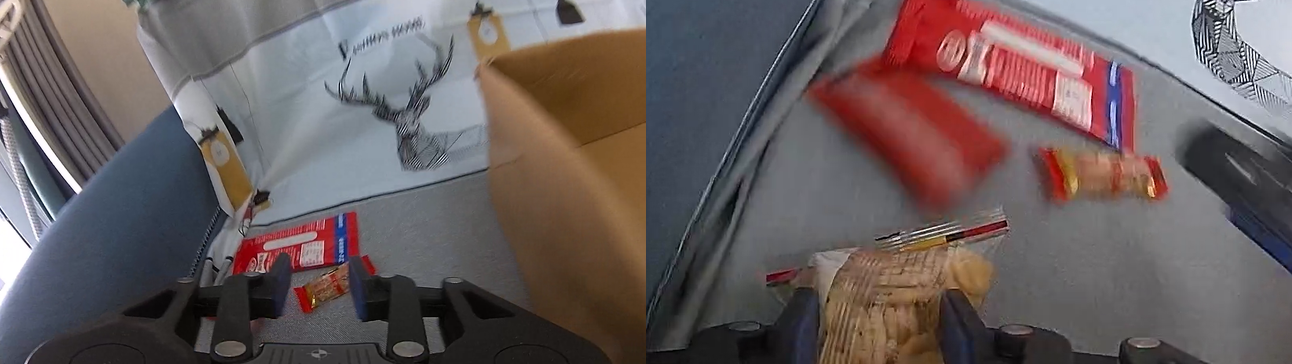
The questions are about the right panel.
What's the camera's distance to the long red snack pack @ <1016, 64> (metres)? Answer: 0.291 m
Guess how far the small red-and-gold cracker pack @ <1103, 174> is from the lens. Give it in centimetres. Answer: 26.9 cm
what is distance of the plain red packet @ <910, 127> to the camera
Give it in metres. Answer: 0.257 m
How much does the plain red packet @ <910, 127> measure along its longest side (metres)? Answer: 0.079 m
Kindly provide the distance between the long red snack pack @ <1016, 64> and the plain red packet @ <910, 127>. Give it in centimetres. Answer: 7.4 cm
